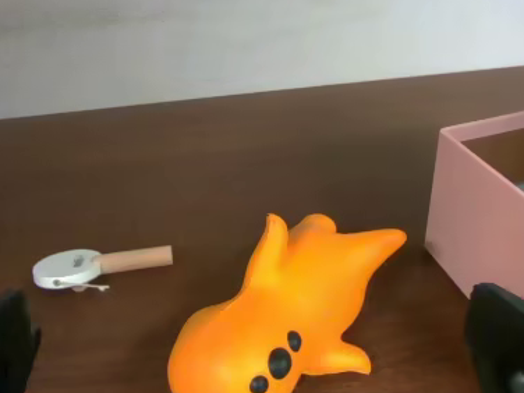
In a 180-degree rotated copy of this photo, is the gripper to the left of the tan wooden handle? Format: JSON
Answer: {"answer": "yes"}
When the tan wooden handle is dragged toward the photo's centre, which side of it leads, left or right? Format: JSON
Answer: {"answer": "right"}
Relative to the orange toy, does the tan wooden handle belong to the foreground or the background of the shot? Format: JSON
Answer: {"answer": "the background"}
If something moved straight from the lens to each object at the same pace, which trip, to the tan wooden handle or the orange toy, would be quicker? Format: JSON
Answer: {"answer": "the orange toy"}
